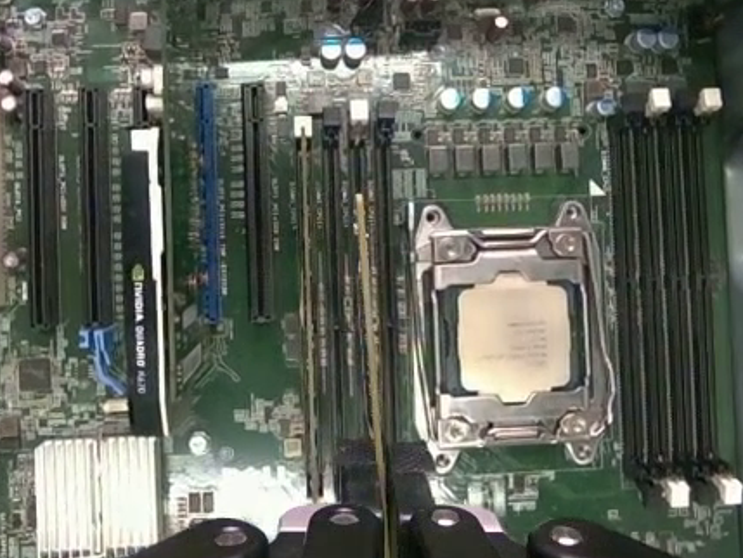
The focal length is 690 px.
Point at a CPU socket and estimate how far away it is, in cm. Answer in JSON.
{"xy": [511, 368], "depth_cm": 26.1}
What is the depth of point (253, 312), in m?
0.258
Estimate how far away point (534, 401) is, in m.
0.261
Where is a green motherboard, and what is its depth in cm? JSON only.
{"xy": [284, 142], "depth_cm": 26.6}
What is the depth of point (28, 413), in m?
0.258
